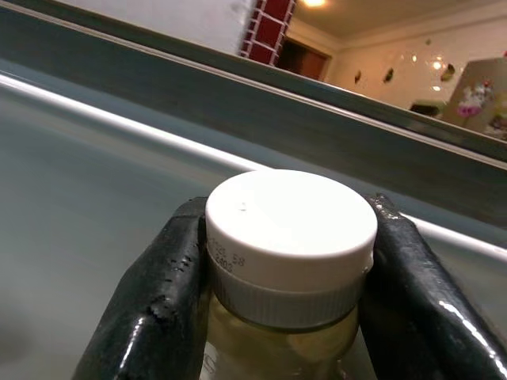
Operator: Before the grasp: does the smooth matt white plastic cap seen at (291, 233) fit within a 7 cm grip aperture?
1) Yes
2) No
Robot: 1)
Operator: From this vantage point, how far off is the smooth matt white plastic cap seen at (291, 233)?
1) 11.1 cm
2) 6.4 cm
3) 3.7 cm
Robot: 2)
